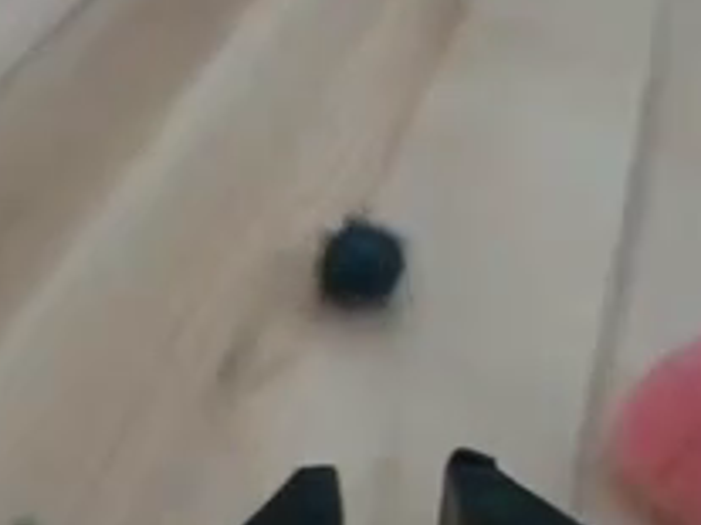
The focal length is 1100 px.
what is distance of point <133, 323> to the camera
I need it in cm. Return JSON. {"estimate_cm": 17.2}
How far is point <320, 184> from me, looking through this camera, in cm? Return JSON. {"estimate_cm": 20.5}
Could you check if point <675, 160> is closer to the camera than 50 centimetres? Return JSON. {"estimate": true}
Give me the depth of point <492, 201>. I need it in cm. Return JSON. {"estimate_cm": 21.0}
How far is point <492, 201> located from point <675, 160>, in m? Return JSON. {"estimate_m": 0.045}
